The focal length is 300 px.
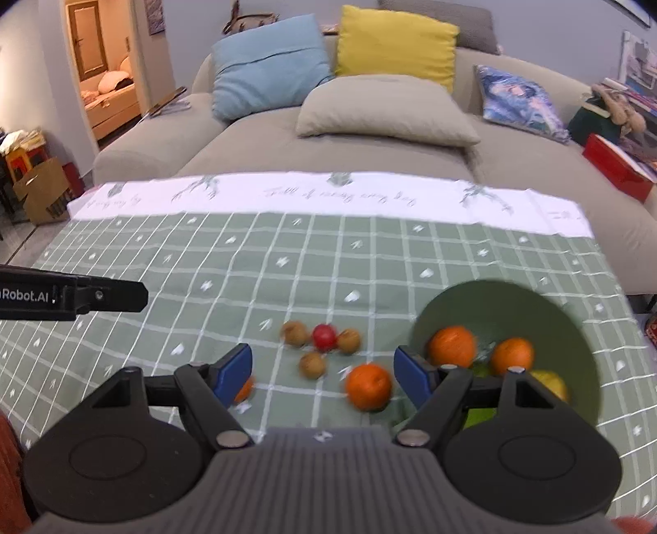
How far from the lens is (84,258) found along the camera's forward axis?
17.73 inches

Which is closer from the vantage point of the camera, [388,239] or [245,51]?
[388,239]

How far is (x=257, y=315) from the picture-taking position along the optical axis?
352 millimetres

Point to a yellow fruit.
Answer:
(552,384)

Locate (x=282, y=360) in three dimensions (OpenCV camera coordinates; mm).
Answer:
(-43, 87, 311)

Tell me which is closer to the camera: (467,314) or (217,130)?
(467,314)

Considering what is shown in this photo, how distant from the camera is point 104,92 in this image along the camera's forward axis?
9.724ft

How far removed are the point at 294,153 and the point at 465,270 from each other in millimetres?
467

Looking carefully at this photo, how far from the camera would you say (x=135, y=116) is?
2826 mm

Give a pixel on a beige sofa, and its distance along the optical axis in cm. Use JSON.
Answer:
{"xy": [369, 135], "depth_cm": 69.8}

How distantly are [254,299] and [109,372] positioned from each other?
0.210m

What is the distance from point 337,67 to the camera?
0.930m

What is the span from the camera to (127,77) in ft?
9.405

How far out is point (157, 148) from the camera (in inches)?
27.53

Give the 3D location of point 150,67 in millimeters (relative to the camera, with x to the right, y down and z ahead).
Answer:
(-1593, -1913, 2001)

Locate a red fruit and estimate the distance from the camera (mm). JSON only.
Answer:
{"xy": [324, 336], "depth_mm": 307}

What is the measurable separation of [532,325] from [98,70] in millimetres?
5688

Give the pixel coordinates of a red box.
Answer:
(616,164)

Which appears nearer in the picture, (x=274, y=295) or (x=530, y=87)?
(x=274, y=295)

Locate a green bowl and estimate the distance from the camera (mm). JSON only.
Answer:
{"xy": [534, 300], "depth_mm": 255}

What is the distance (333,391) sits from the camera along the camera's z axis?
0.933 ft

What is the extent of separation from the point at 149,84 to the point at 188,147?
7.660ft
